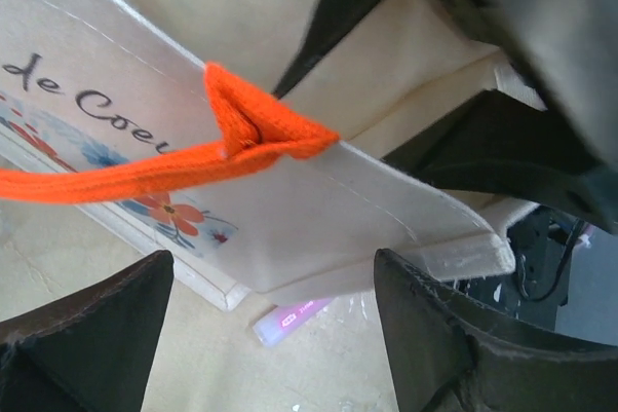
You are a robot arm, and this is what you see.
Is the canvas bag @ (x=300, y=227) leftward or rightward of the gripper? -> Right.
